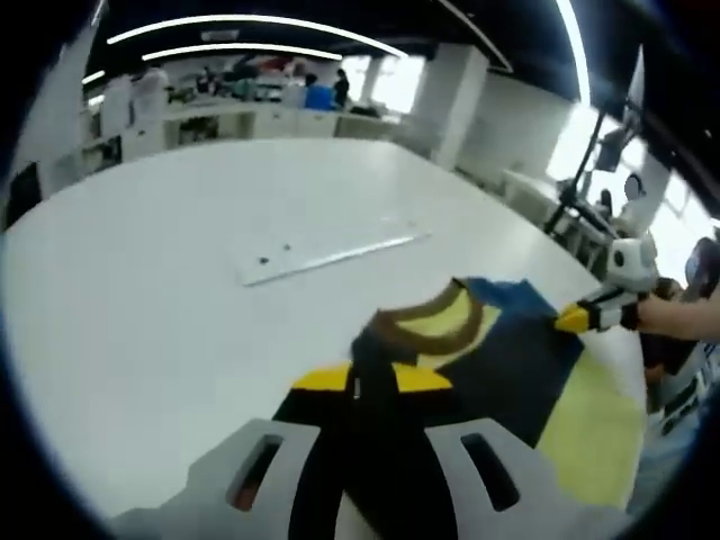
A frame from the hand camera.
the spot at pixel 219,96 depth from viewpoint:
11.7 feet
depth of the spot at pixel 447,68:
9.9 feet
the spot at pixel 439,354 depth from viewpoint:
0.6 feet
